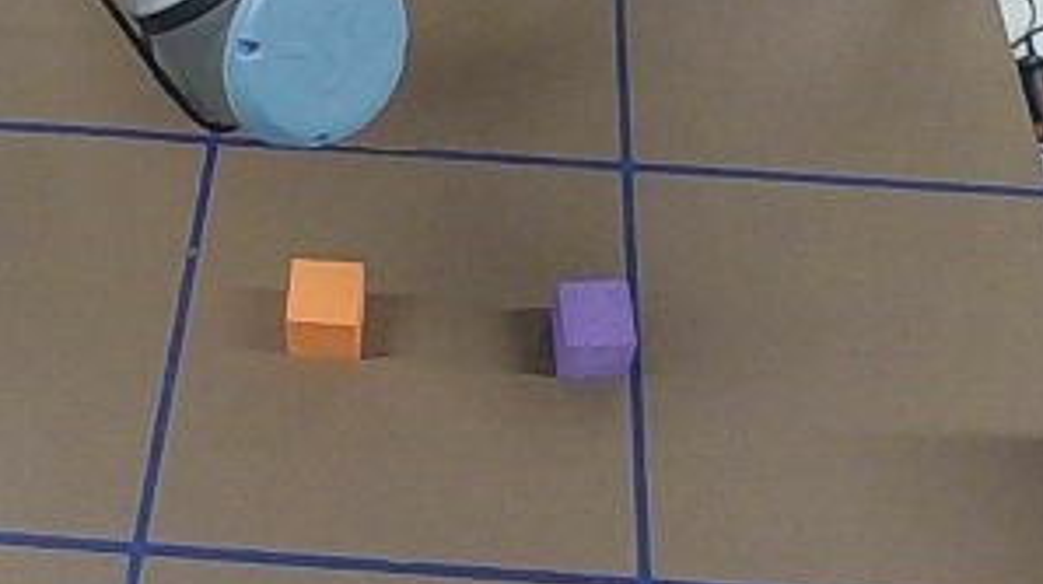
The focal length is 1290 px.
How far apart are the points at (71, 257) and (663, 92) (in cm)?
59.2
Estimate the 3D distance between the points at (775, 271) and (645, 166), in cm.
15.6
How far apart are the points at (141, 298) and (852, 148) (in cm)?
68.7
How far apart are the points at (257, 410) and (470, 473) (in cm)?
18.6
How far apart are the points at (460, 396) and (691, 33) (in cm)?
48.0
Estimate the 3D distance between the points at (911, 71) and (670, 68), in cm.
24.2
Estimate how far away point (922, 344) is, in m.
1.120
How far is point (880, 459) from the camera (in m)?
1.061
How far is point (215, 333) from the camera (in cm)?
113.0
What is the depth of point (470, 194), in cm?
121.4
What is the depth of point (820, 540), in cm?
102.6
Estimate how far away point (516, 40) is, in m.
1.324
